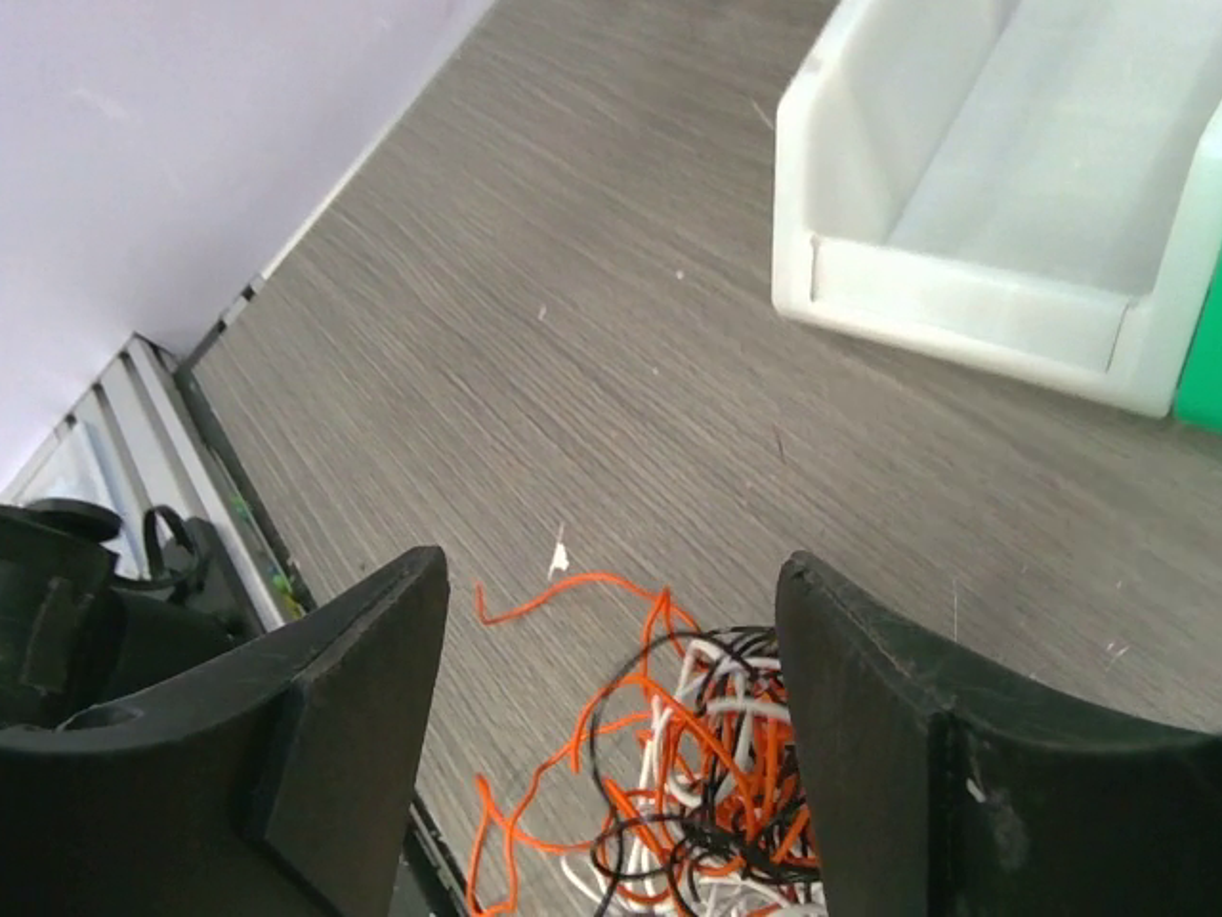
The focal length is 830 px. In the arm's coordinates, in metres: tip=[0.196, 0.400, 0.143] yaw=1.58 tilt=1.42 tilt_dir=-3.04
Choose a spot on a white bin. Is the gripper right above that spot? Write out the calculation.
White bin: at (1022, 134)
Spot straight below the gripper: (820, 716)
Error right in the picture ≈ 0.100 m
Error up in the picture ≈ 0.186 m
Picture right, in the arm's axes = (cos(yaw), sin(yaw)) = (cos(1.58), sin(1.58)) = (-0.009, 1.000)
Picture up, in the arm's axes = (-sin(yaw), cos(yaw)) = (-1.000, -0.009)
Move = error right × picture right + error up × picture up = 0.100 × (-0.009, 1.000) + 0.186 × (-1.000, -0.009) = (-0.187, 0.098) m
Goal = tip + move = (0.196, 0.400) + (-0.187, 0.098) = (0.009, 0.498) m
Distance to move = √((-0.187)² + 0.098²) = 0.211 m
Lined up (within 0.02 m)? 0.211 ≥ 0.02, so no
